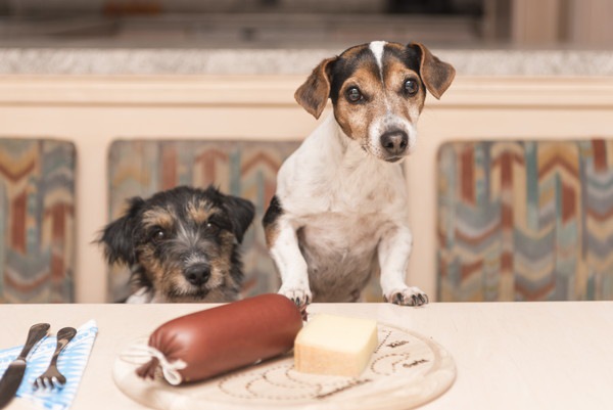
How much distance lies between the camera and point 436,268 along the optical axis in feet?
6.13

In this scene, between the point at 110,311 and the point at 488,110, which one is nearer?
the point at 110,311

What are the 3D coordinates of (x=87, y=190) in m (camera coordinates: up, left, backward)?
(0.04, 0.55, -1.90)

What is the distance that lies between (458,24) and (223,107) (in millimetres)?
2375

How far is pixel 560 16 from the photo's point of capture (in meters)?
3.25

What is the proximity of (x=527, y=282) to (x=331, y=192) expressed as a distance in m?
0.77

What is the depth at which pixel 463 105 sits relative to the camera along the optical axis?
1.90m

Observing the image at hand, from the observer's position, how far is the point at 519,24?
3467mm

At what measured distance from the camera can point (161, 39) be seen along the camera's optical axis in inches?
152

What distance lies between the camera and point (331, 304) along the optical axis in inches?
47.7

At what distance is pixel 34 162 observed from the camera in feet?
6.03

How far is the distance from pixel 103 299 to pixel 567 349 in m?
1.23

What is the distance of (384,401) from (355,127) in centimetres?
46

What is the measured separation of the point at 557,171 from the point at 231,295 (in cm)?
88

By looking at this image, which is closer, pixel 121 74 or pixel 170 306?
pixel 170 306

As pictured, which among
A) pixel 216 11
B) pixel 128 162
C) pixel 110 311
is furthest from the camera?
pixel 216 11

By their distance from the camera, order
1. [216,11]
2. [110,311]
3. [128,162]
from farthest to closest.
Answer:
[216,11] → [128,162] → [110,311]

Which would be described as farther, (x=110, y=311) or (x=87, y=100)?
(x=87, y=100)

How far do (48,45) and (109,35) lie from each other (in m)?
1.92

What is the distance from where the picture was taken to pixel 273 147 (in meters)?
1.83

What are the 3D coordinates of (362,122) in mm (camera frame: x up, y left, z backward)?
(121, -81, -1110)

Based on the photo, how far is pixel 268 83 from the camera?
1.89 meters

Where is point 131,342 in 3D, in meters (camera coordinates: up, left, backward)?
(-0.19, 0.24, -1.03)
